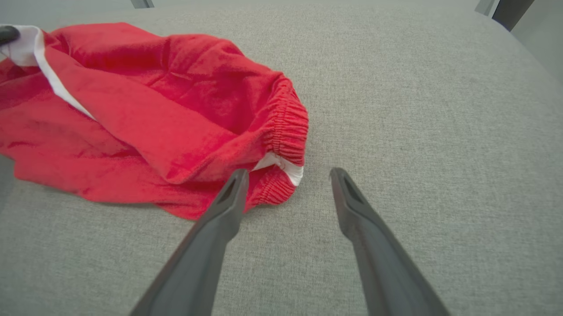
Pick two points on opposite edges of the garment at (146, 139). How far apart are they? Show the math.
True size ≈ 11.4 cm
Endpoints: (137, 202), (162, 37)
Size in the image = √((162 − 137)² + (202 − 37)²) = 167 px
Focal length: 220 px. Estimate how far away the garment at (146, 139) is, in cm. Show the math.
Depth = focal length × true size ÷ size in the image = 220 × 11.4 ÷ 167 = 15.0 cm
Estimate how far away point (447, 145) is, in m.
0.162
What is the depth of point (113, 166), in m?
0.160
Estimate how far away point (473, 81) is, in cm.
19.8
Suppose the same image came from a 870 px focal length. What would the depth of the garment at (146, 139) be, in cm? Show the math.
Depth = focal length × true size ÷ size in the image = 870 × 11.4 ÷ 167 = 59.4 cm
